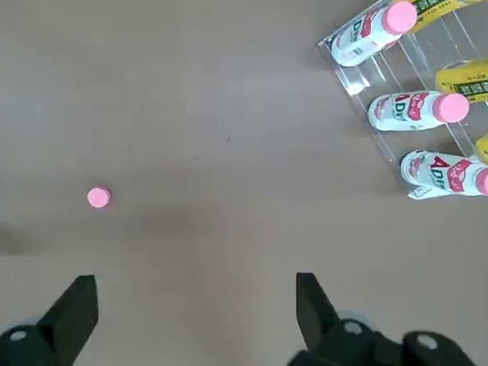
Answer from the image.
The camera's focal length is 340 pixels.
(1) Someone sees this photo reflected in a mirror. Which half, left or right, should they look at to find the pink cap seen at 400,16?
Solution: Left.
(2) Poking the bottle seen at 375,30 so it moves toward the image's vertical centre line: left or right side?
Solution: Right.
